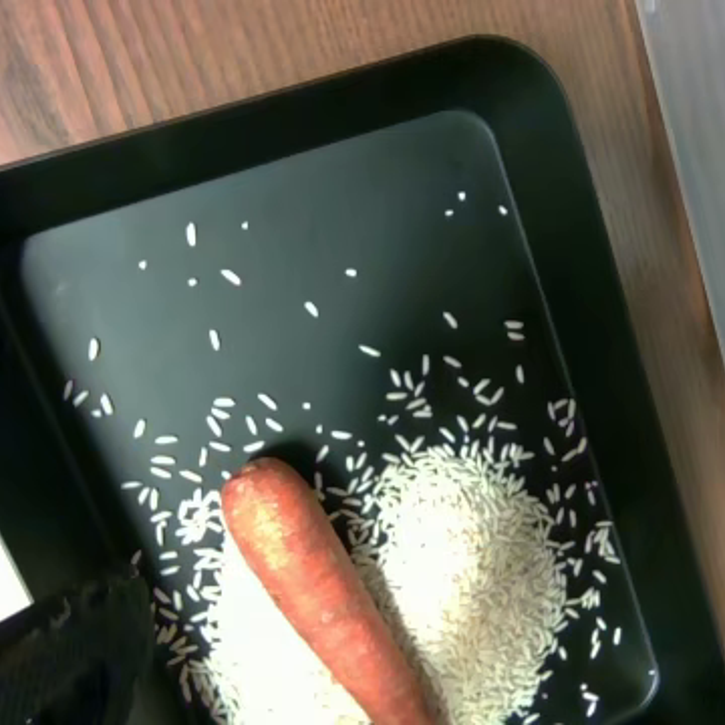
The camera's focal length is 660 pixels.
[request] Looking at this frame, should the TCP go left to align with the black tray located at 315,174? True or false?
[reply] true
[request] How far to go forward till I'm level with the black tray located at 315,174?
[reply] 149 mm in the pointing direction.
